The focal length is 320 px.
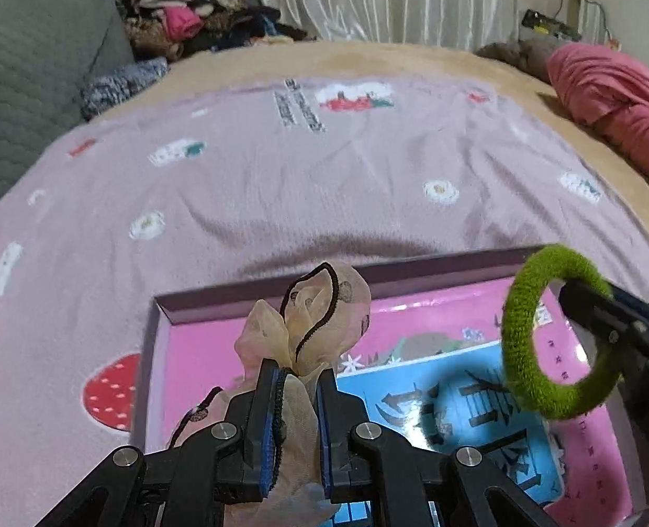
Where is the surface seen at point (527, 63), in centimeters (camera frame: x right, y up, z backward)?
(88.0, 86.5, -97.9)

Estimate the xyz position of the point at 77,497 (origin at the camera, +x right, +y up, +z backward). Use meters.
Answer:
(-0.050, -0.048, -0.038)

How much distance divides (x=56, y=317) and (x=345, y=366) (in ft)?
0.76

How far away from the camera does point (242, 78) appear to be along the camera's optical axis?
2.139 feet

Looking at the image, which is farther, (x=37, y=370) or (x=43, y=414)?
(x=37, y=370)

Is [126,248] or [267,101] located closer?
[126,248]

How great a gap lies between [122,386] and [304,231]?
0.17 metres

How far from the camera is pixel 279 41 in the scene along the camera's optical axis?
1291 mm

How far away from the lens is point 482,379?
0.559 ft

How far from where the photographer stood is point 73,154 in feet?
1.30

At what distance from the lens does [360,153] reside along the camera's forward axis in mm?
333

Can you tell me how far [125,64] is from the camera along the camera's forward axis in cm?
93.6

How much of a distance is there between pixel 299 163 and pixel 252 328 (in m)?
0.23

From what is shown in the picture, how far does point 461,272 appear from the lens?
0.21 meters

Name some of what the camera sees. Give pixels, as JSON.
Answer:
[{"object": "crumpled pink garment", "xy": [640, 120]}]

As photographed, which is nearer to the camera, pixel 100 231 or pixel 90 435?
pixel 90 435

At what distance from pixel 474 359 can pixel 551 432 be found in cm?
7.4

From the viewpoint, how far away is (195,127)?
40.6cm
